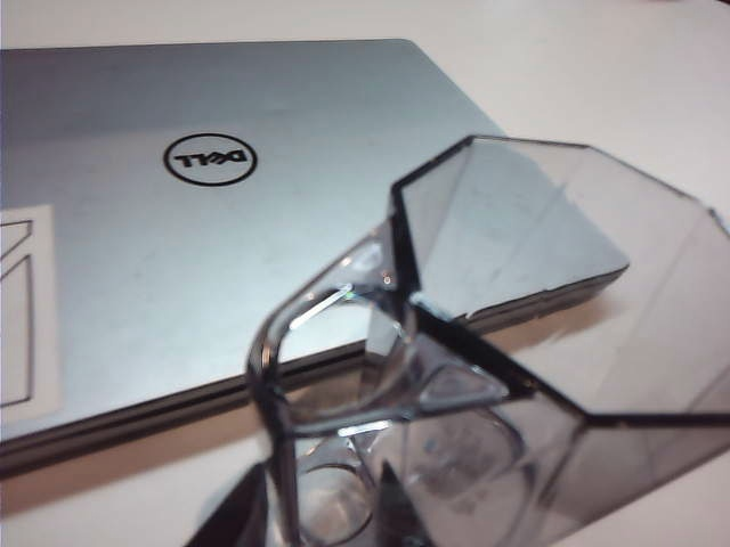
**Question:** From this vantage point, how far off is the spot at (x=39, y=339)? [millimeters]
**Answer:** About 161 mm

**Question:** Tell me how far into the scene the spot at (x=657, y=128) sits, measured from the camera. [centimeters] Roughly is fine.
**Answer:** About 39 cm

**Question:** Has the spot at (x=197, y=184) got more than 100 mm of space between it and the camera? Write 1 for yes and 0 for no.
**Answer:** 1

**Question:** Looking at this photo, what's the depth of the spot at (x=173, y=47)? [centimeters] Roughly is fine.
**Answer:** About 30 cm

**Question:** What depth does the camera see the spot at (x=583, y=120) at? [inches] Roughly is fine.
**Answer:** About 15 in

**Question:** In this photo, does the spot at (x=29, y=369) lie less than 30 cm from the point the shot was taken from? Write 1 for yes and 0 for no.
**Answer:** 1

